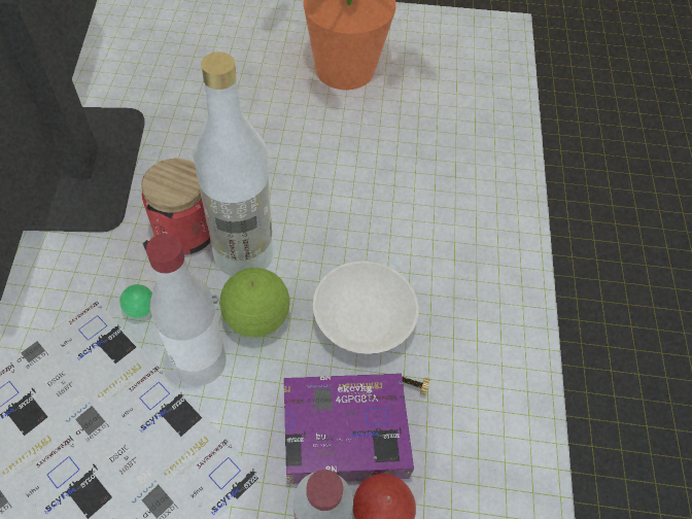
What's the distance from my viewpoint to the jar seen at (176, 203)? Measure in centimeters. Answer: approx. 72.7 cm
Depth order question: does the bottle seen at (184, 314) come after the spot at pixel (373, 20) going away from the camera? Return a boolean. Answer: false
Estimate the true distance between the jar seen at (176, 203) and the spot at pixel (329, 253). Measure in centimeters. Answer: approx. 20.4 cm
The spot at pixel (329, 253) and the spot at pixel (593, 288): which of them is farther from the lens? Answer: the spot at pixel (593, 288)
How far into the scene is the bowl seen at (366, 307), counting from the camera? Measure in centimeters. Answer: approx. 78.1 cm
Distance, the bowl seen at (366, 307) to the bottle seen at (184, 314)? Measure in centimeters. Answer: approx. 25.5 cm
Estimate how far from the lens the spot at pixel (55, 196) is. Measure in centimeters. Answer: approx. 83.9 cm
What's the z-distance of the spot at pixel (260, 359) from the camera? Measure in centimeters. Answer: approx. 74.0 cm
